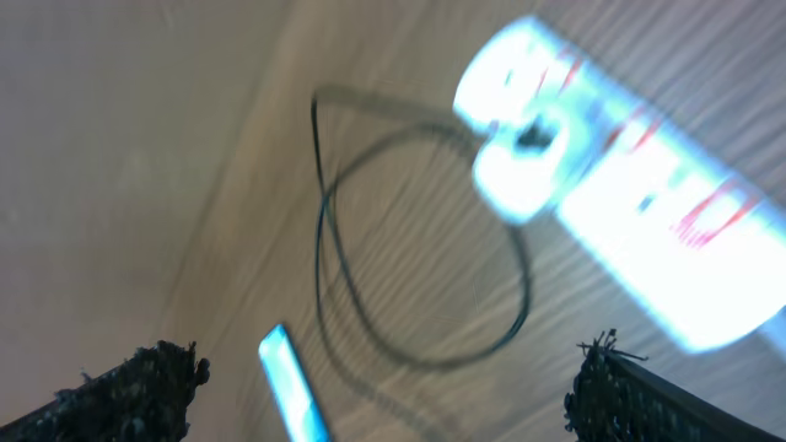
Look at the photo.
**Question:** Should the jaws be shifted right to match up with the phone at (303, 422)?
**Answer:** no

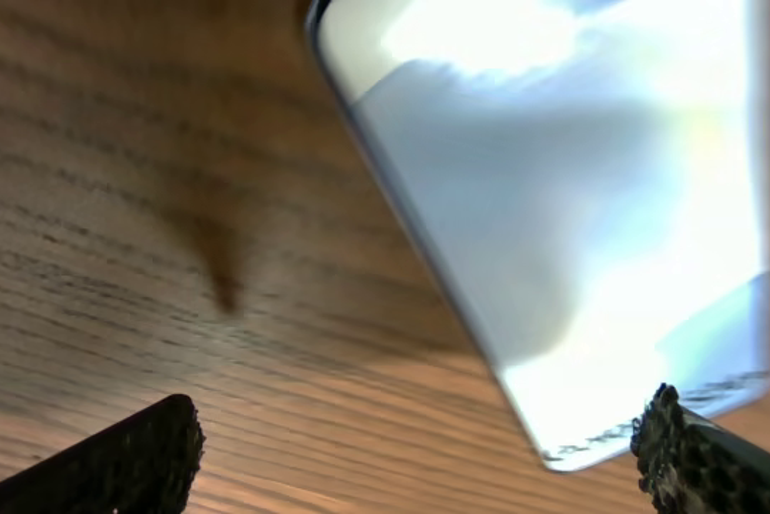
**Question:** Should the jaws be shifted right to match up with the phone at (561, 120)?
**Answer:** yes

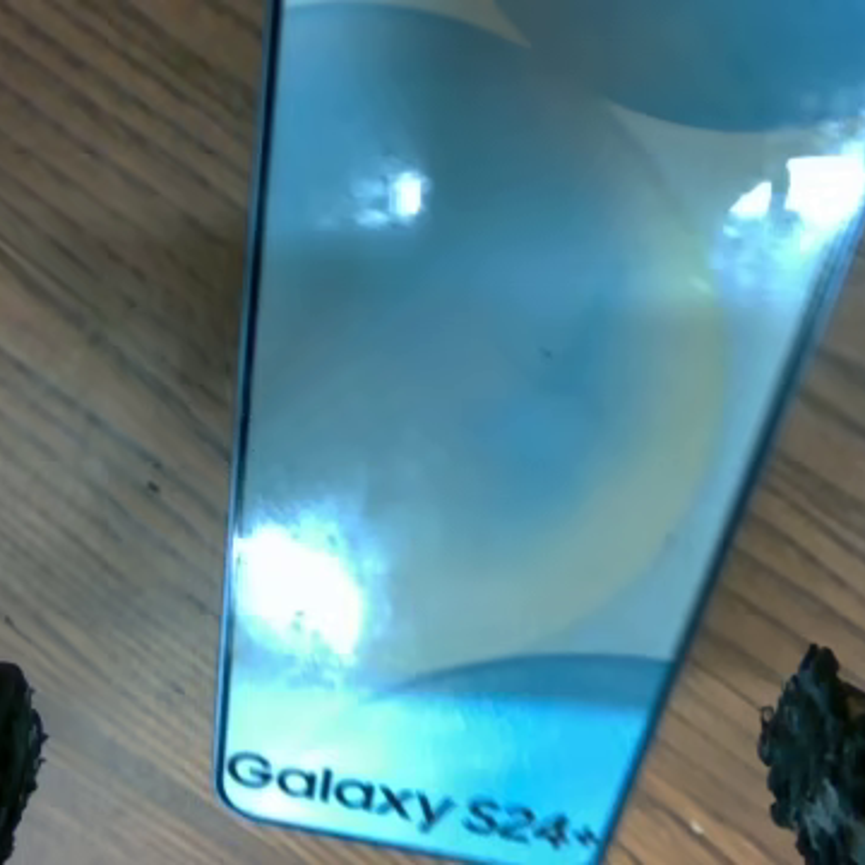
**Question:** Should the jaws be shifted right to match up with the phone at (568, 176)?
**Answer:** yes

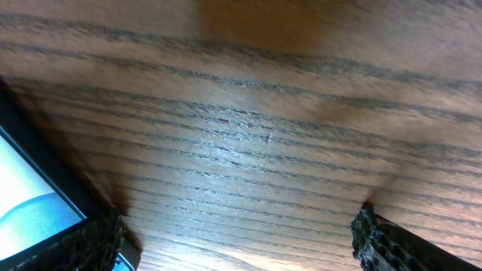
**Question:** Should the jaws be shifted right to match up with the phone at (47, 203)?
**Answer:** no

